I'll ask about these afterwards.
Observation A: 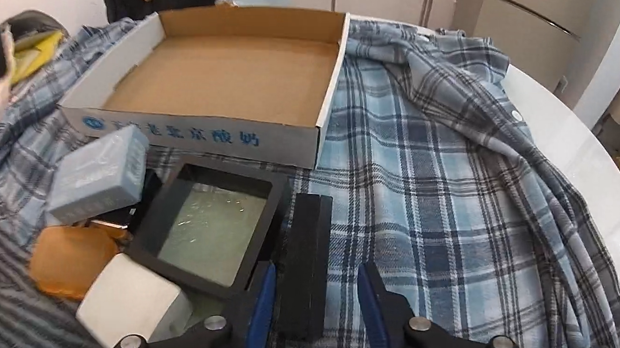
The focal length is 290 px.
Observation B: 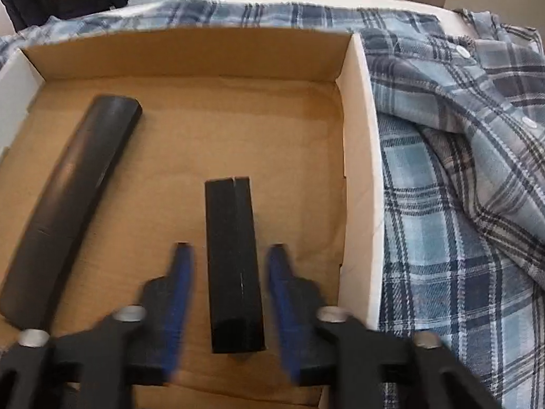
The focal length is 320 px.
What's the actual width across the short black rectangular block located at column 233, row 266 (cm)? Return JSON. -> {"answer_cm": 1.7}
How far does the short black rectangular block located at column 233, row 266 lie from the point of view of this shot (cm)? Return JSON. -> {"answer_cm": 11.0}
